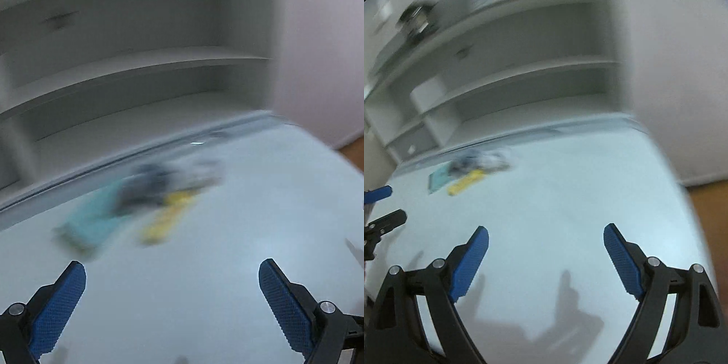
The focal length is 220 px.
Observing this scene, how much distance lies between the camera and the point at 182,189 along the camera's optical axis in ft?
0.885

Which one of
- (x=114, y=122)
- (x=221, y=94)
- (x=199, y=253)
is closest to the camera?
(x=199, y=253)

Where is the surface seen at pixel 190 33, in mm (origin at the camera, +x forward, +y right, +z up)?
(427, 23, 339)

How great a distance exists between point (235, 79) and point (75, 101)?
36.9 centimetres

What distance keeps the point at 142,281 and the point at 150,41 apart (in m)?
0.442

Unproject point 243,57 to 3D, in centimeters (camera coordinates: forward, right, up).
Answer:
(37.0, 11.8, 24.1)

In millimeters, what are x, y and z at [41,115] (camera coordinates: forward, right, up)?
(358, -267, 136)

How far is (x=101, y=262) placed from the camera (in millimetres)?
192

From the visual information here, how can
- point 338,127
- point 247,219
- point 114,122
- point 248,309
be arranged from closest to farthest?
point 248,309 → point 247,219 → point 114,122 → point 338,127

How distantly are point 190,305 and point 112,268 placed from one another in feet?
0.261

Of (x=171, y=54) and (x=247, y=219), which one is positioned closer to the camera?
(x=247, y=219)

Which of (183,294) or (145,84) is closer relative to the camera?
(183,294)

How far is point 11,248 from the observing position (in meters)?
0.194

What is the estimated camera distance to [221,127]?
1.279 ft

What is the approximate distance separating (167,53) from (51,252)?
356 mm

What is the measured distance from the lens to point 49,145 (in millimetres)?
354

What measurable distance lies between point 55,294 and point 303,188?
0.984 feet

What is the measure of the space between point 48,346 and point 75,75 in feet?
1.042

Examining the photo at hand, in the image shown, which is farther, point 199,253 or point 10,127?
point 10,127

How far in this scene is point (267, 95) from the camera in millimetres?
450

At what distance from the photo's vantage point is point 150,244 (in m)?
0.210

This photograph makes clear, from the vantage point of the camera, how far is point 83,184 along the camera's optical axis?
27.4cm

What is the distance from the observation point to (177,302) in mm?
166
